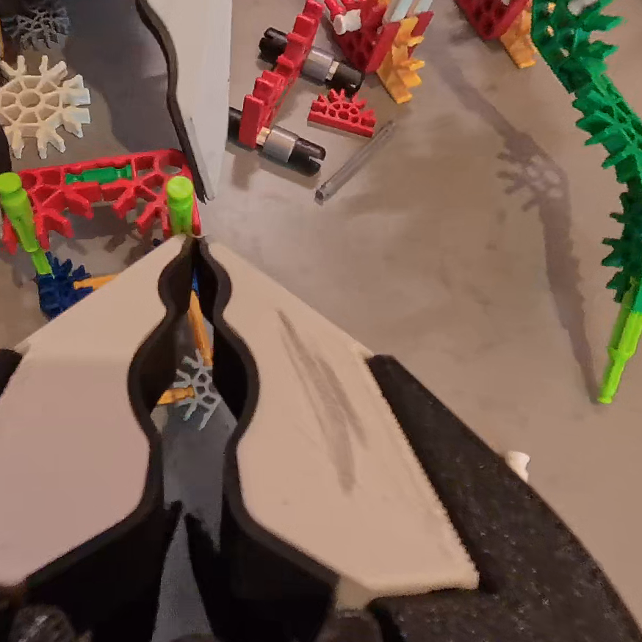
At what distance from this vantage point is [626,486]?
18.8 centimetres

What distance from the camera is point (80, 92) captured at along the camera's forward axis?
0.591 feet

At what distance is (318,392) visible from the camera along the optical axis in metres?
0.091

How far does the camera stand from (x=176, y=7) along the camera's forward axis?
13.0 centimetres

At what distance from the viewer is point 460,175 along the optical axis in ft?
0.699

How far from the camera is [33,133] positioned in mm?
174

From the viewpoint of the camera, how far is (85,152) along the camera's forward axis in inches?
7.07
